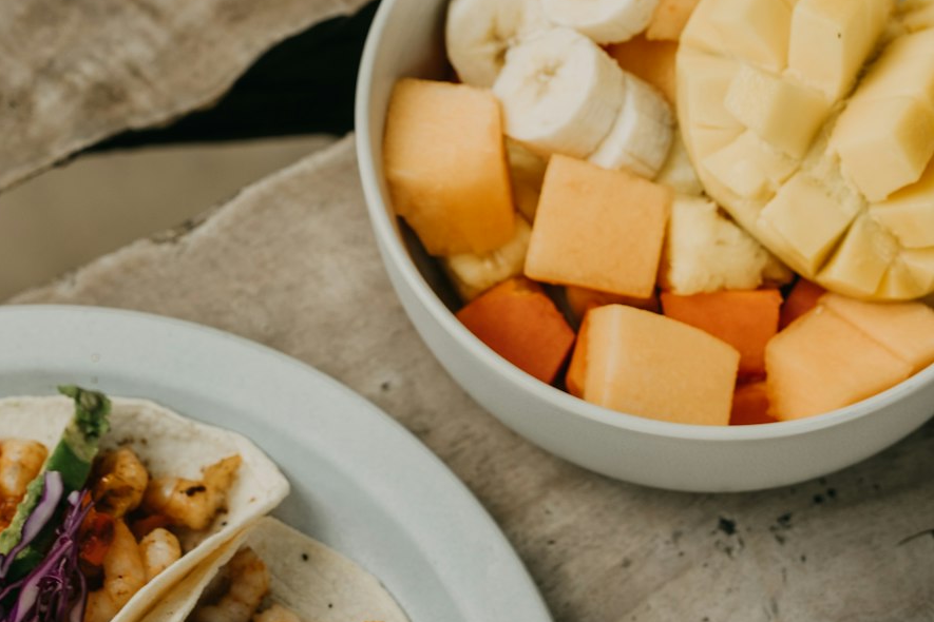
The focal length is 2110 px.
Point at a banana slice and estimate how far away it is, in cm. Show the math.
Position in the image: (559, 94)
Opposite edges: (510, 50), (607, 135)
Size in pixels = √((607 - 510)² + (135 - 50)²) = 129 px
True size ≈ 3.1 cm
Distance from the camera = focal length × true size / size in pixels = 2110 × 3.1 / 129 = 50.7 cm
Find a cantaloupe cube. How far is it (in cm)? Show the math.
Position in the image: (449, 167)
Opposite edges: (421, 81), (474, 250)
Size in pixels = √((474 - 421)² + (250 - 81)²) = 177 px
True size ≈ 4.3 cm
Distance from the camera = focal length × true size / size in pixels = 2110 × 4.3 / 177 = 51.3 cm
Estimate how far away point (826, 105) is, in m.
0.486
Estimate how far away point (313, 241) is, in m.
0.561
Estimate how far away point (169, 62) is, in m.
0.586
